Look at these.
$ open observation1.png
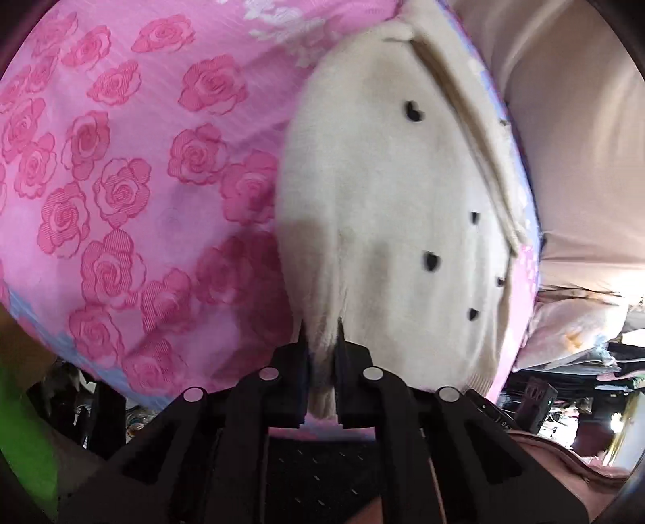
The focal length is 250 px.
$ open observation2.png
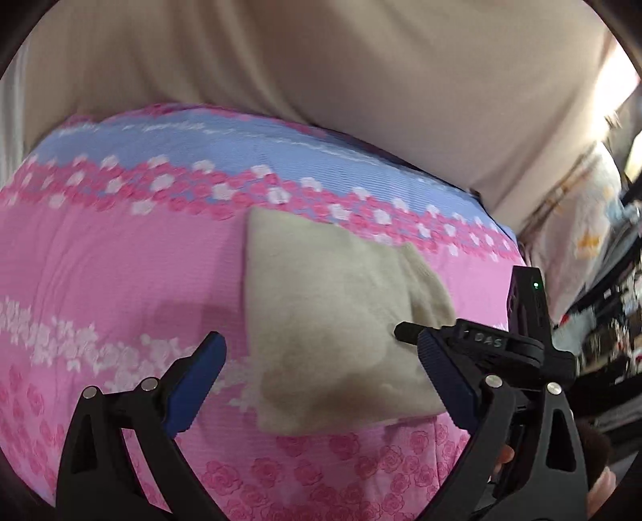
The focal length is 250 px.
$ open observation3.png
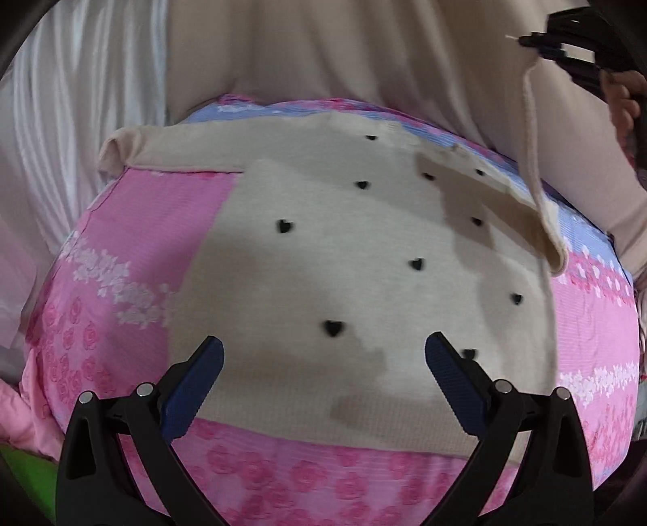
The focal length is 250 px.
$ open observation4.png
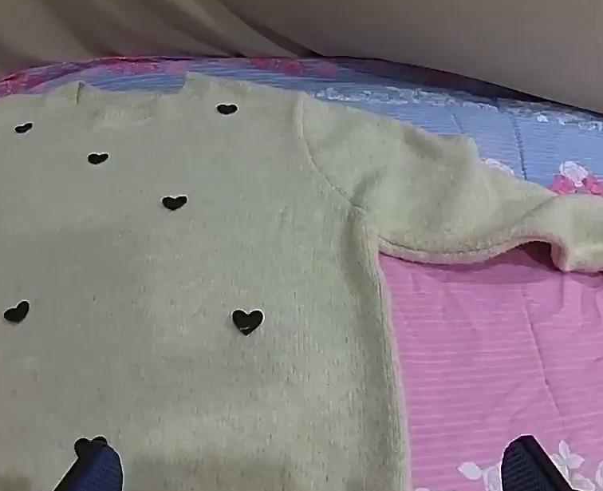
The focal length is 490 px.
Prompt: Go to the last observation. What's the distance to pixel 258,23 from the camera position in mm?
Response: Depth: 559 mm.

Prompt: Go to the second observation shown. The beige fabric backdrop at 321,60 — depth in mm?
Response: Somewhere near 355 mm.

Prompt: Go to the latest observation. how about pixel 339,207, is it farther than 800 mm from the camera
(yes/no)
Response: no

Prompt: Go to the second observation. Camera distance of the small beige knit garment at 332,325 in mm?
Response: Roughly 260 mm from the viewpoint.

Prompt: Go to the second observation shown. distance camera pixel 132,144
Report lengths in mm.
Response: 340 mm from the camera.

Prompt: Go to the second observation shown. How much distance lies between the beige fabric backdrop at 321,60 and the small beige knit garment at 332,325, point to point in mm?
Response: Estimated: 461 mm.

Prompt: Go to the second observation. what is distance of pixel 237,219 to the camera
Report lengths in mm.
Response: Approximately 345 mm.

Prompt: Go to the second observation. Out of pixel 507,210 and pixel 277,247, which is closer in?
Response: Pixel 277,247 is nearer the lens.

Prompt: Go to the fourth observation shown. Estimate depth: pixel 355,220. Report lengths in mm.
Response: That's 359 mm.

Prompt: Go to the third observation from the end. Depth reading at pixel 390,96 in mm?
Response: Approximately 407 mm.

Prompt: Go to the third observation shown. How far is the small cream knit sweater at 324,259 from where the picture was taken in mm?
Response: I'd say 270 mm.

